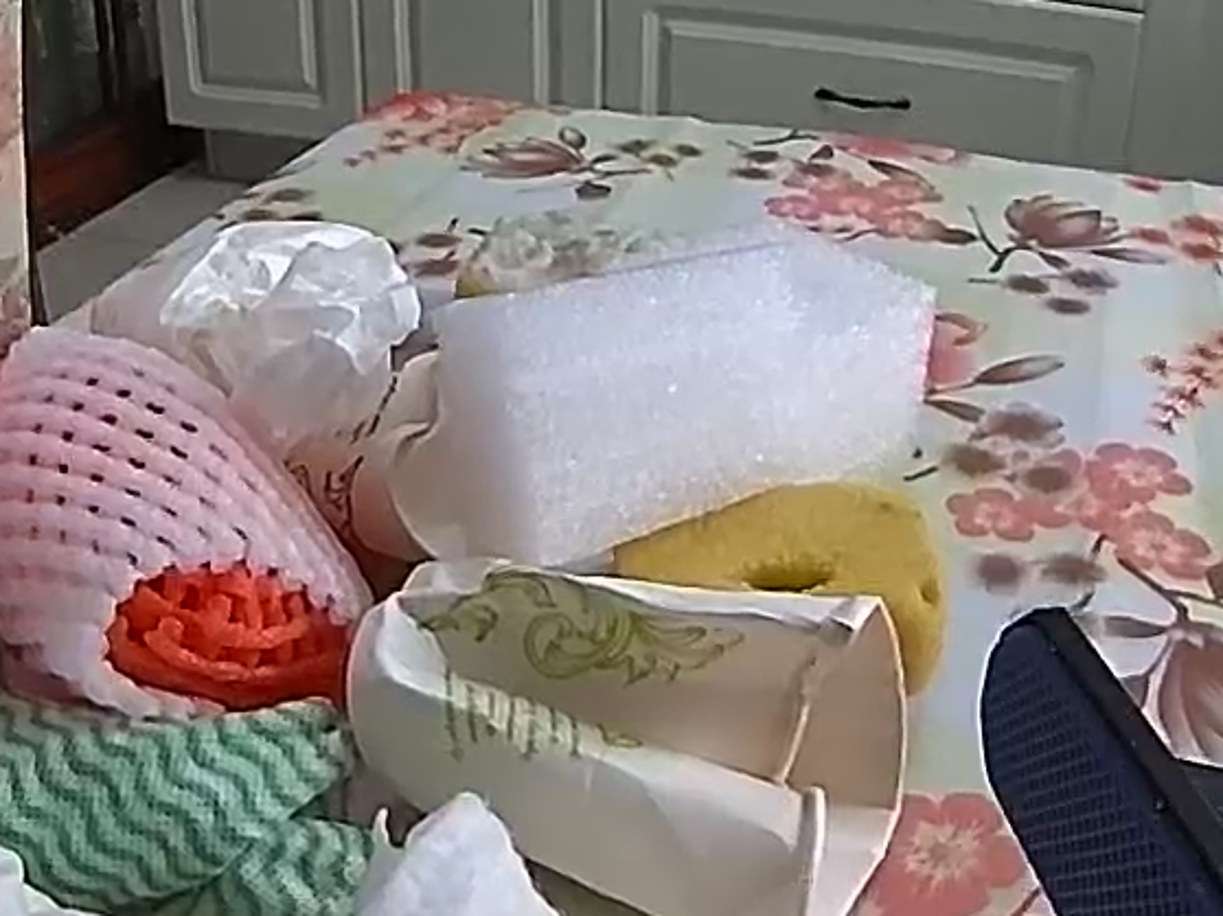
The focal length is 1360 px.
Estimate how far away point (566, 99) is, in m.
1.902
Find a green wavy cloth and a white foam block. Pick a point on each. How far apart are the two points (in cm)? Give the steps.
Green wavy cloth: at (187, 818), depth ~ 20.9 cm
White foam block: at (625, 402), depth ~ 25.8 cm
Difference across the image ~ 10.1 cm
Depth difference = 25.8 - 20.9 = 4.9 cm
Straight-line distance = sqrt(difference across the image**2 + depth difference**2) = sqrt(10.1**2 + 4.9**2) = 11.2 cm
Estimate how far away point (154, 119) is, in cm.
233.5
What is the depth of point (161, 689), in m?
0.228
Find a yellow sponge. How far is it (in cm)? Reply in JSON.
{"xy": [794, 542], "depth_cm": 26.6}
